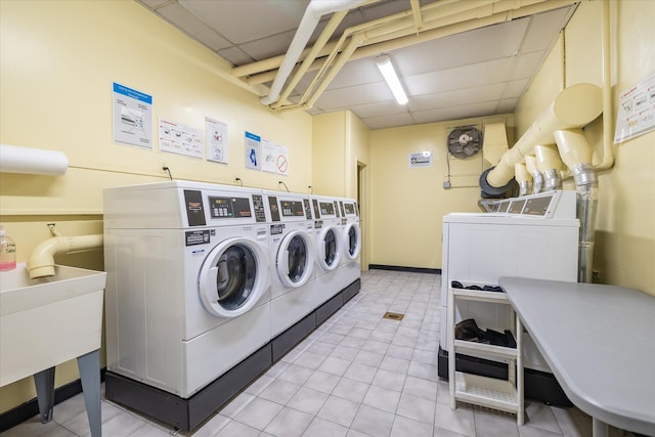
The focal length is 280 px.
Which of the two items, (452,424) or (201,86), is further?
(201,86)

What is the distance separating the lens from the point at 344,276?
3561 mm

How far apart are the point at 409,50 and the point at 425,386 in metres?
3.00

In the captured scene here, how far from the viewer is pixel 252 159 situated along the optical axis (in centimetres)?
336

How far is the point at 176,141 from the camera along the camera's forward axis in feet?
8.14

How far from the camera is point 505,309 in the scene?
1.89 m

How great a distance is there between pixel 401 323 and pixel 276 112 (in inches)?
121

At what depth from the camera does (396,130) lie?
17.9ft

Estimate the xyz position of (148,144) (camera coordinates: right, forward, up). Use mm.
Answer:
(-1443, 2264, 595)

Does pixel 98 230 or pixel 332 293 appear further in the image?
pixel 332 293

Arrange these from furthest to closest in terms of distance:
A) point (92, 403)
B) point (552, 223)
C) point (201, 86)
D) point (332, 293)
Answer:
point (332, 293)
point (201, 86)
point (552, 223)
point (92, 403)

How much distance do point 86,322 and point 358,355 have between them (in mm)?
1875

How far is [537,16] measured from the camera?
2.35 metres

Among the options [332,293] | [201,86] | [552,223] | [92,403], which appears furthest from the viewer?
[332,293]

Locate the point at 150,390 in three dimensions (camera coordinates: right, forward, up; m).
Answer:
(-1.04, 1.65, -1.01)

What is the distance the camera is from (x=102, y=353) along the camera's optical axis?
6.58ft

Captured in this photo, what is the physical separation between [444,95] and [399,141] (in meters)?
1.56

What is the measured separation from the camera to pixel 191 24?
241cm

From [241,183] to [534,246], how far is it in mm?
2769

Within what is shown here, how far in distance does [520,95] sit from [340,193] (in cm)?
292

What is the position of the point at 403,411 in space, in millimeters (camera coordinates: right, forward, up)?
(465, 1710, -1180)

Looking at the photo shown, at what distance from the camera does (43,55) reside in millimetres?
1696
